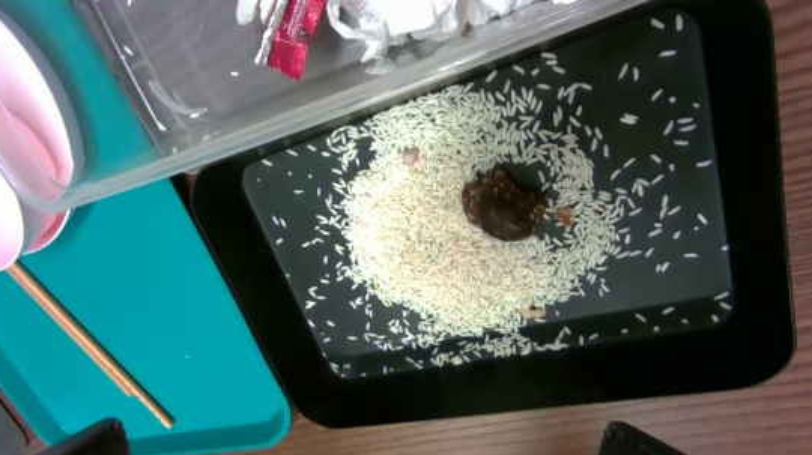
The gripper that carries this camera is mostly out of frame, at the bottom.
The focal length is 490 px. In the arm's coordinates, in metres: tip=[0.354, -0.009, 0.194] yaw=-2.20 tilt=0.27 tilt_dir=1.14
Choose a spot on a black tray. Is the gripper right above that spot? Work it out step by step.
Black tray: pixel (693, 359)
Where the gripper would land: (457, 171)
Offset right in the picture ≈ 0.136 m
Offset up in the picture ≈ -0.088 m
Picture right, in the arm's axes = (cos(yaw), sin(yaw)) = (cos(-2.20), sin(-2.20)) = (-0.589, -0.808)
Picture up, in the arm's axes = (-sin(yaw), cos(yaw)) = (0.808, -0.589)
Move = offset right × picture right + offset up × picture up = 0.136 × (-0.589, -0.808) + (-0.088) × (0.808, -0.589) = (-0.151, -0.058) m
Goal = tip + move = (0.354, -0.009) + (-0.151, -0.058) = (0.203, -0.067) m
Length of the move = √((-0.151)² + (-0.058)²) = 0.162 m
Lined up (within 0.02 m)? 0.162 ≥ 0.02, so no
